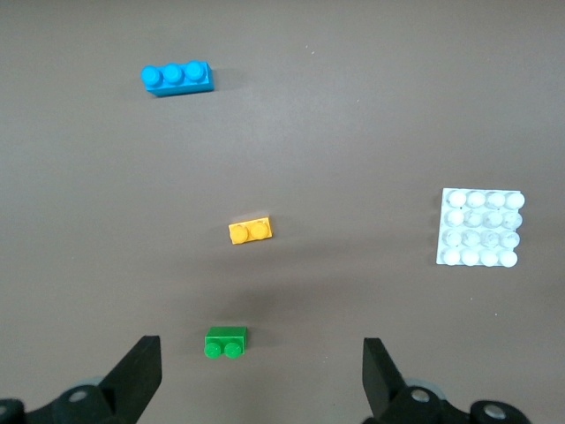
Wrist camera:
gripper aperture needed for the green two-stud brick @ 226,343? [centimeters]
6.7 centimeters wide.
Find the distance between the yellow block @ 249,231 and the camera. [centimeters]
The camera is 53.0 centimeters from the yellow block @ 249,231.
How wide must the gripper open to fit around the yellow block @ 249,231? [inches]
Roughly 1.3 inches.
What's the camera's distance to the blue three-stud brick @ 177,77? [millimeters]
486 millimeters, roughly.
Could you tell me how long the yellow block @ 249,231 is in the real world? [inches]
Estimated 2.5 inches.
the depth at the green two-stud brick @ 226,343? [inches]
It's 21.9 inches away.
